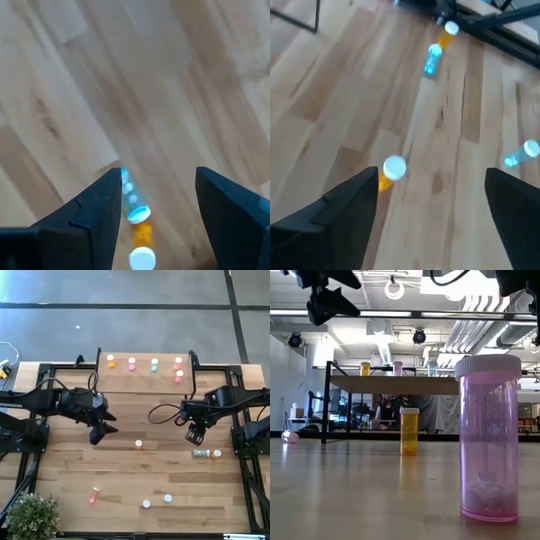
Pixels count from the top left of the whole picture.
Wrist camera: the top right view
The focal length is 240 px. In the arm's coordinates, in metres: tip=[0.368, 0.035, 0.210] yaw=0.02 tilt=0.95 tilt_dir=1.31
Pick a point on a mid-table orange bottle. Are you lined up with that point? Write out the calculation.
Mid-table orange bottle: at (391, 171)
Where the gripper would land if it went straight down: (357, 245)
Gap right in the image ≈ 0.021 m
Gap up in the image ≈ 0.074 m
Image right, in the arm's axes = (cos(yaw), sin(yaw)) = (cos(0.02), sin(0.02)) = (1.000, 0.020)
Image up, in the arm's axes = (-sin(yaw), cos(yaw)) = (-0.020, 1.000)
Move = gap right × image right + gap up × image up = 0.021 × (1.000, 0.020) + 0.074 × (-0.020, 1.000) = (0.020, 0.074) m
Target = tip + move = (0.368, 0.035) + (0.020, 0.074) = (0.388, 0.109) m
Length of the move = √(0.020² + 0.074²) = 0.077 m
Lined up (within 0.02 m)? 0.077 ≥ 0.02, so no
